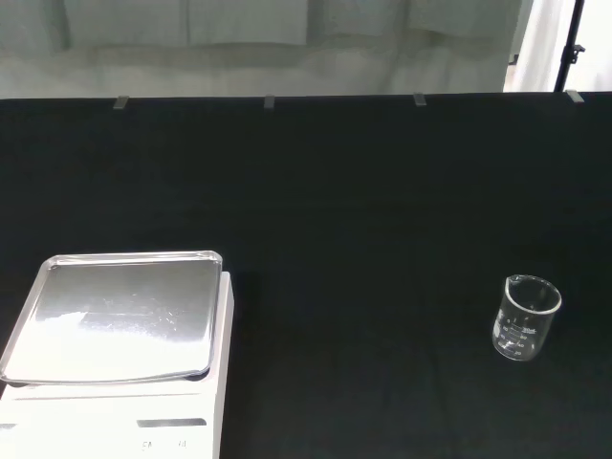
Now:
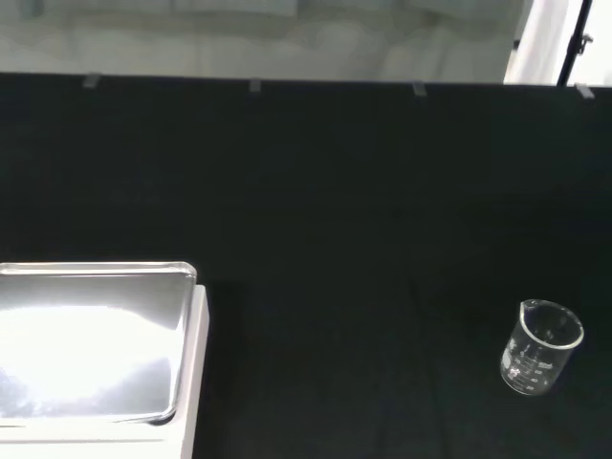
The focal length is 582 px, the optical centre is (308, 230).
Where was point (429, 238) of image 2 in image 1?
[430, 231]
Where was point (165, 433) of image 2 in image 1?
[201, 388]
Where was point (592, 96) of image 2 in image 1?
[582, 100]
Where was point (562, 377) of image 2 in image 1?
[547, 343]
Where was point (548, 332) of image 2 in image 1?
[532, 302]
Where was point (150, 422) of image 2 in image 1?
[188, 377]
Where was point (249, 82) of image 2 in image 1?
[263, 100]
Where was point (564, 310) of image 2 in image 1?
[544, 282]
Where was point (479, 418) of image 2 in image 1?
[473, 379]
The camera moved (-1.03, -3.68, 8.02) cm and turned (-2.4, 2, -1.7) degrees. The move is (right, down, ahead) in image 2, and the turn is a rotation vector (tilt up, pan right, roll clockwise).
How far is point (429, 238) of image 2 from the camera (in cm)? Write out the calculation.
In image 1: (430, 231)
Lens distortion: small
Without the rotation = (430, 231) rotated by (2.4, -2, 1.7) degrees = (409, 210)
Parallax in y = 210 - 238 = -28 px
Pixels from centre = 210 - 230 = -20 px
Depth = (focal length × move down - pixels from centre × move ahead) / parallax = (582 × (-3.68) - (-20) × 8.02) / (-28) = (-2141.76 - (-160.4)) / (-28) = -1981.36 / (-28) = 70.8 cm
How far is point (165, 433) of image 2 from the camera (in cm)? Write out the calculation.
In image 1: (201, 388)
Lens distortion: small
Without the rotation = (201, 388) rotated by (2.4, -2, 1.7) degrees = (177, 360)
Parallax in y = 360 - 433 = -73 px
Pixels from centre = 360 - 230 = 130 px
Depth = (focal length × move down - pixels from centre × move ahead) / parallax = (582 × (-3.68) - 130 × 8.02) / (-73) = (-2141.76 - 1042.6) / (-73) = -3184.36 / (-73) = 43.6 cm
